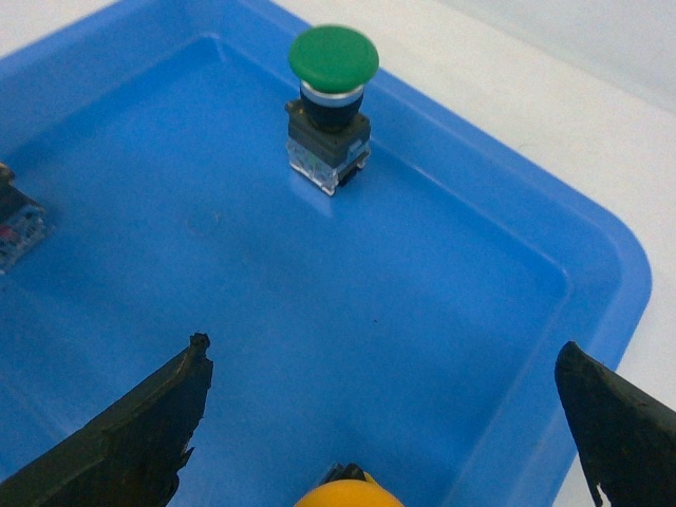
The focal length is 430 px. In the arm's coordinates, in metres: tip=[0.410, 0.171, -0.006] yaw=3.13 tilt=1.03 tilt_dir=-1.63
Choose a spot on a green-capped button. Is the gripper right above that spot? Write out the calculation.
Green-capped button: at (335, 55)
Spot straight below the gripper: (350, 419)
Offset right in the image ≈ -0.015 m
Offset up in the image ≈ 0.129 m
Image right, in the arm's axes = (cos(yaw), sin(yaw)) = (cos(3.13), sin(3.13)) = (-1.000, 0.012)
Image up, in the arm's axes = (-sin(yaw), cos(yaw)) = (-0.012, -1.000)
Move = offset right × image right + offset up × image up = -0.015 × (-1.000, 0.012) + 0.129 × (-0.012, -1.000) = (0.013, -0.129) m
New position = tip + move = (0.410, 0.171) + (0.013, -0.129) = (0.423, 0.042) m
Distance to move = √(0.013² + (-0.129)²) = 0.130 m
Lined up (within 0.02 m)? 0.130 ≥ 0.02, so no
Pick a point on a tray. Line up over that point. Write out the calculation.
Tray: at (623, 265)
Spot straight below the gripper: (350, 419)
Offset right in the image ≈ 0.122 m
Offset up in the image ≈ 0.067 m
Image right, in the arm's axes = (cos(yaw), sin(yaw)) = (cos(3.13), sin(3.13)) = (-1.000, 0.012)
Image up, in the arm's axes = (-sin(yaw), cos(yaw)) = (-0.012, -1.000)
Move = offset right × image right + offset up × image up = 0.122 × (-1.000, 0.012) + 0.067 × (-0.012, -1.000) = (-0.123, -0.066) m
New position = tip + move = (0.410, 0.171) + (-0.123, -0.066) = (0.287, 0.105) m
Distance to move = √((-0.123)² + (-0.066)²) = 0.140 m
Already lined up (within 0.02 m)? 0.140 ≥ 0.02, so no
